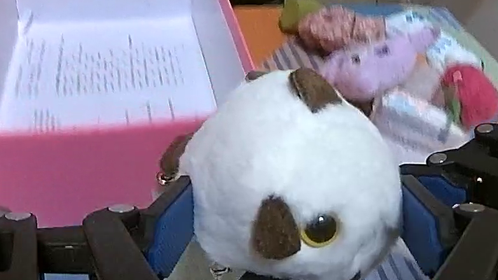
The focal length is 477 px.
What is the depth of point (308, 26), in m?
0.487
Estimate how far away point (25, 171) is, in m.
0.230
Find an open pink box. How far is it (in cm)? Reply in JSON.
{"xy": [84, 77], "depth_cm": 42.1}
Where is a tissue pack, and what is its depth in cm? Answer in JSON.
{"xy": [414, 116], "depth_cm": 39.3}
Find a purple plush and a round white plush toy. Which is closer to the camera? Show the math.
Purple plush: at (369, 64), depth ≈ 39.0 cm
Round white plush toy: at (293, 185), depth ≈ 12.8 cm
Compare the depths: 12.8 < 39.0
Answer: round white plush toy
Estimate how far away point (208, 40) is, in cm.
43.5
